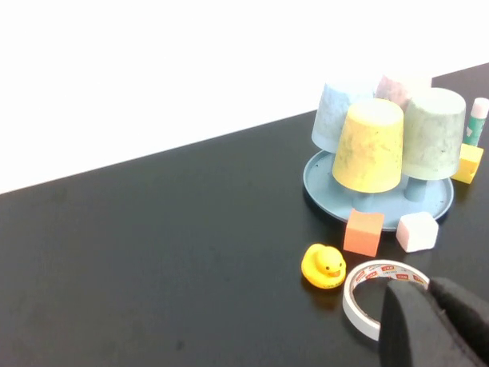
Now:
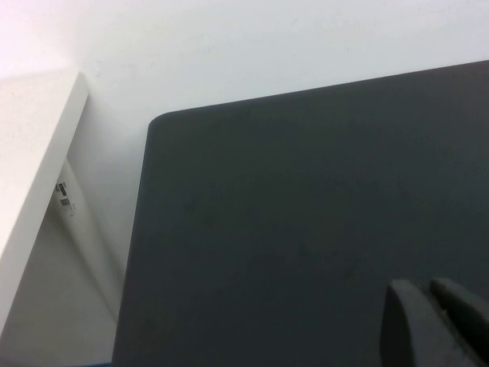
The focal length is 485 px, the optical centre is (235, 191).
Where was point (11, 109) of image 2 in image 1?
out of view
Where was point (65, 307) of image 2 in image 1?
out of view
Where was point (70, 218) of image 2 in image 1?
out of view
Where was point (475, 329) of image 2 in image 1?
on the gripper
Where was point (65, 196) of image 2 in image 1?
out of view
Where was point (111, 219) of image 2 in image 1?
out of view
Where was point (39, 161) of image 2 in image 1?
out of view
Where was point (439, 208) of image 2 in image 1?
[247, 263]
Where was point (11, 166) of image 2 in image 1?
out of view
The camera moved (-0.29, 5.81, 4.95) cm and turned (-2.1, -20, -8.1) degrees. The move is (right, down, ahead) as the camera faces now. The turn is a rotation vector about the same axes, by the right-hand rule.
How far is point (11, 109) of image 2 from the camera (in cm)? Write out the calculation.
Same point in image 1: out of view, so can't triangulate
Estimated depth ≈ 54.5 cm
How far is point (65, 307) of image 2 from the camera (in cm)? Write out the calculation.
Same point in image 1: out of view, so can't triangulate
Estimated depth ≈ 78.5 cm
